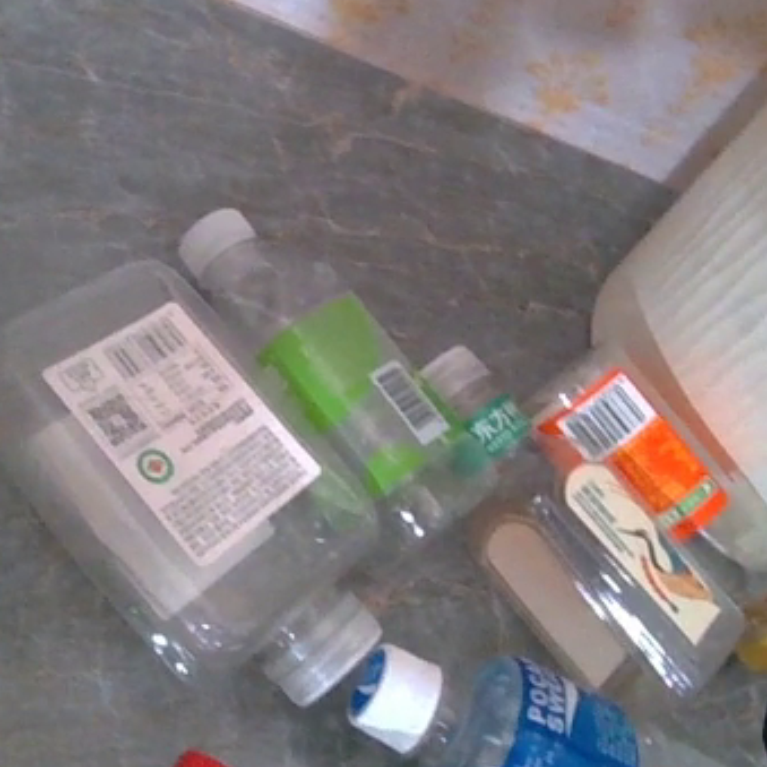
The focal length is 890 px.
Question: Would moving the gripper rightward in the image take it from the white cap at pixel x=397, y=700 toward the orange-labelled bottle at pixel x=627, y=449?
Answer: yes

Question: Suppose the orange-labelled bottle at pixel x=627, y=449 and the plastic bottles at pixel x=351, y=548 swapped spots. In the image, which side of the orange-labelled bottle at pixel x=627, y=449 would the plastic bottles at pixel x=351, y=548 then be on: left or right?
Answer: right

